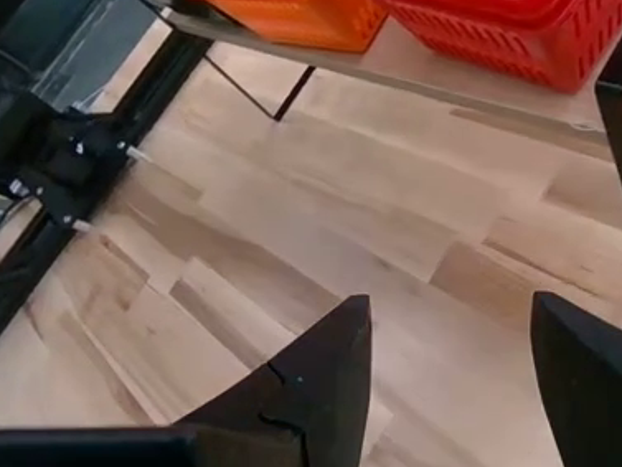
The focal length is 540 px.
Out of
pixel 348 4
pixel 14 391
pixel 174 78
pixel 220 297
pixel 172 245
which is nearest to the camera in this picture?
pixel 348 4

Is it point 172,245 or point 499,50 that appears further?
point 172,245

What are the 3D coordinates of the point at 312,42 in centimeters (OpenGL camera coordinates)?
(0.2, 11.4, -32.2)

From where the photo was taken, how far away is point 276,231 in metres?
0.517

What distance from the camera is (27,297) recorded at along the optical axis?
2.418 ft

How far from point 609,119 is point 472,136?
245 millimetres

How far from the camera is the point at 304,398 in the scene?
0.065 metres

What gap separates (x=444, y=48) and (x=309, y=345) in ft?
0.702

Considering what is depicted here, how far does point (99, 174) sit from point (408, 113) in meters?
0.427

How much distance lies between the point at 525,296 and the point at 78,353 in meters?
0.481

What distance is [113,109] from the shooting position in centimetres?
80.8

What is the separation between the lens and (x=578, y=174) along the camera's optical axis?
0.357m

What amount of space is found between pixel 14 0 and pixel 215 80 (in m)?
0.534

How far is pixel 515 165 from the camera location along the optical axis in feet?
1.283

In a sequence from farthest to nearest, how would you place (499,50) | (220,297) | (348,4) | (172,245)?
1. (172,245)
2. (220,297)
3. (348,4)
4. (499,50)

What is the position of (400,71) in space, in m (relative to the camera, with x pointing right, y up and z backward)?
(0.048, 0.088, -0.286)

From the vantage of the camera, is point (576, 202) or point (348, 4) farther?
point (576, 202)

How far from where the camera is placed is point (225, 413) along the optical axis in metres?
0.063

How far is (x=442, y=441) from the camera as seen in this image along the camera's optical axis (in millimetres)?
339

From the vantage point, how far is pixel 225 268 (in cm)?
53.8

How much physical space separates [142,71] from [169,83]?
6.9 centimetres

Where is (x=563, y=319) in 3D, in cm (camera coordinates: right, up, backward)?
(4.3, -1.5, -8.6)

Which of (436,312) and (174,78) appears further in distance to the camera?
(174,78)
